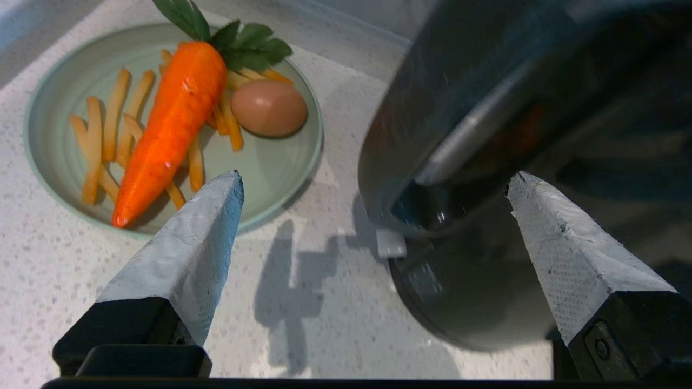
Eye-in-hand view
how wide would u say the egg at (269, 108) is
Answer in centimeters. 5.9 centimeters
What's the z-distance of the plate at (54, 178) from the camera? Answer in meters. 0.227 meters
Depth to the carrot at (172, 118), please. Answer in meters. 0.239 meters
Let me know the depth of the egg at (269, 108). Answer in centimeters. 26.8 centimeters
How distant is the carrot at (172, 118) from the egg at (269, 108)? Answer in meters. 0.068 meters
